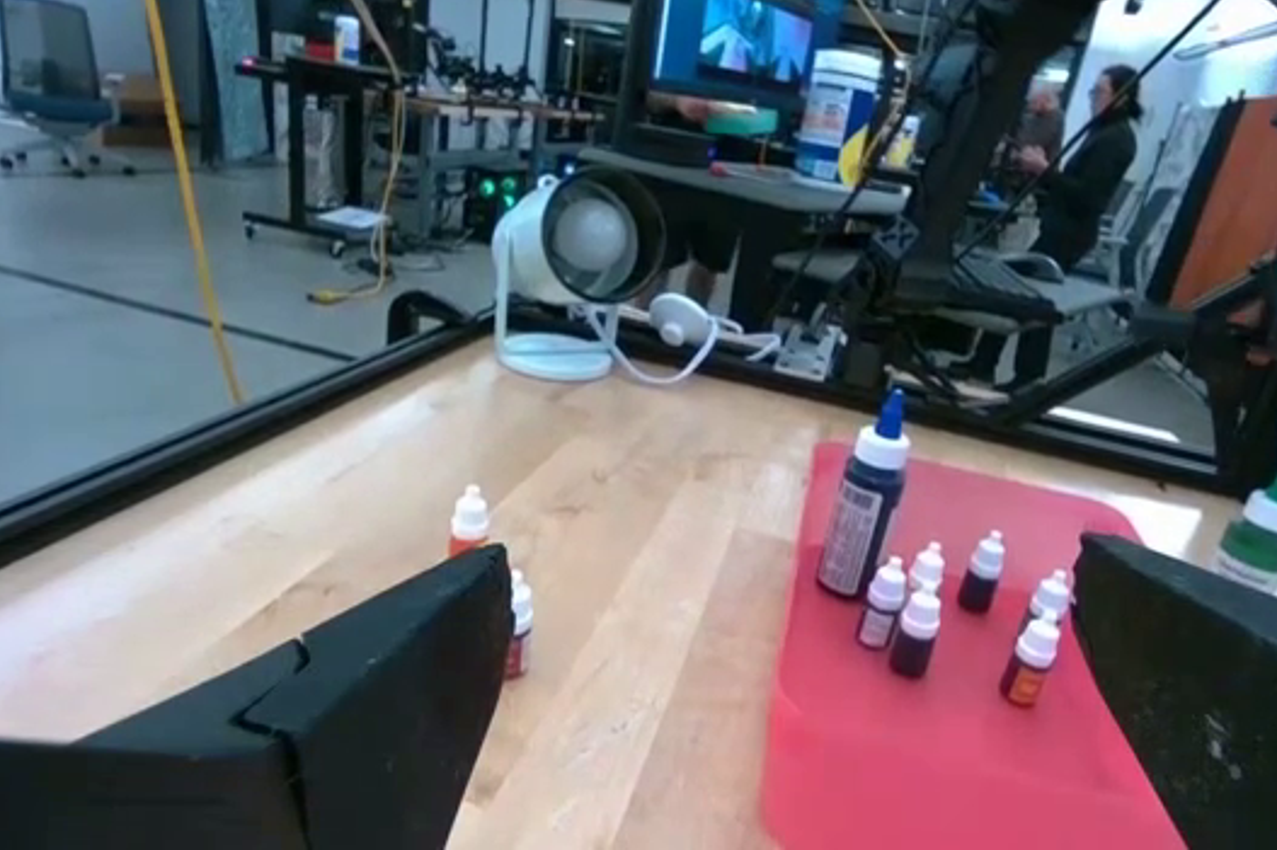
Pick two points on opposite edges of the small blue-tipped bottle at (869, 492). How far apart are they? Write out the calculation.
Real span ~ 12.0 cm
Edges: (839, 595), (900, 391)
Apparent span = sqrt((900 - 839)**2 + (595 - 391)**2) = 213 px
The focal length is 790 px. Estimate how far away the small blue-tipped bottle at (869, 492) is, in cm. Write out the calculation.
Distance = focal length * real span / apparent span = 790 * 12.0 / 213 = 44.5 cm
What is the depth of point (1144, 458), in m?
0.692
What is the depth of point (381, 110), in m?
3.488
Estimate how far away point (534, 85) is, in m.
3.743
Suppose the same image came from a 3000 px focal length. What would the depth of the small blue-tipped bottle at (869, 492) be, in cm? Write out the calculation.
Distance = focal length * real span / apparent span = 3000 * 12.0 / 213 = 169.0 cm
